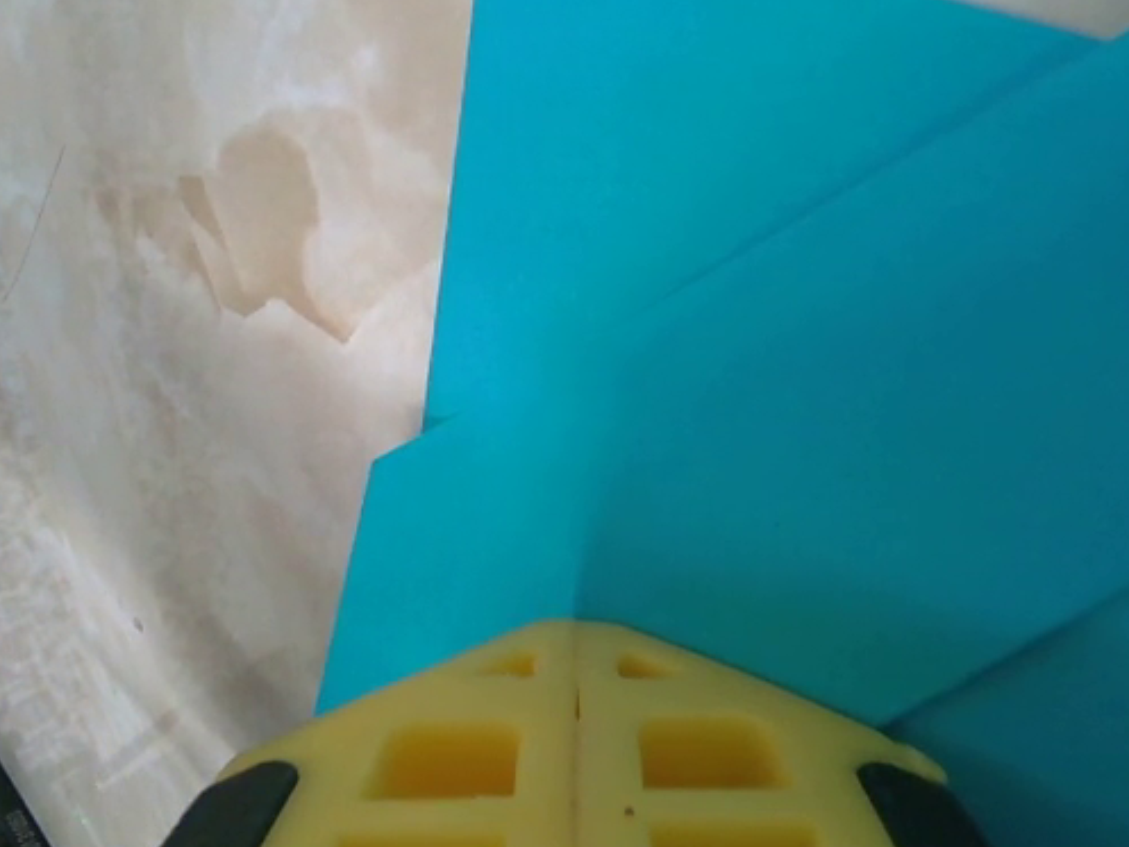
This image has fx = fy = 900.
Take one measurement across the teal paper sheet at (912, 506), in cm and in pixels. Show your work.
Physical size ≈ 3.5 cm
Opposite edges: (766, 239), (996, 659)
Size in pixels = √((996 − 766)² + (659 − 239)²) = 479 px
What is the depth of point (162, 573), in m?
0.181
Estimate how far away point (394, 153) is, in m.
0.098
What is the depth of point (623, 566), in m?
0.086
